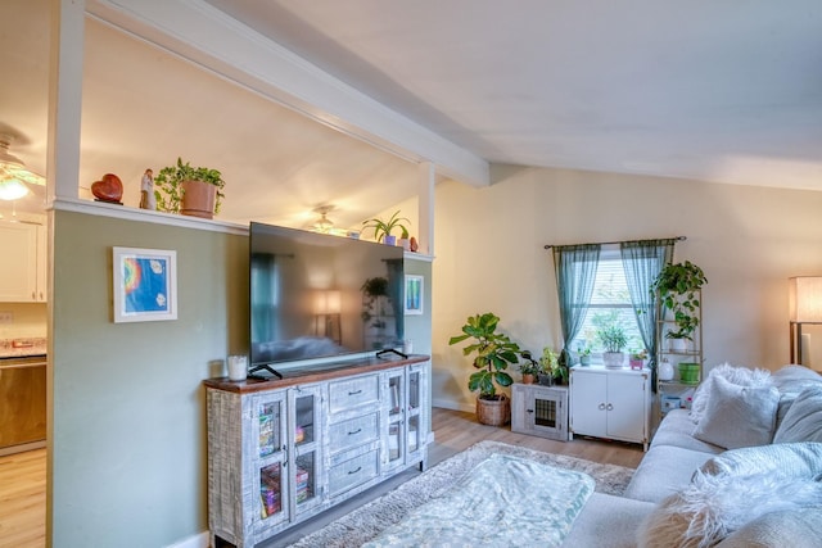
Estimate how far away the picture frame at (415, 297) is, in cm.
418.8
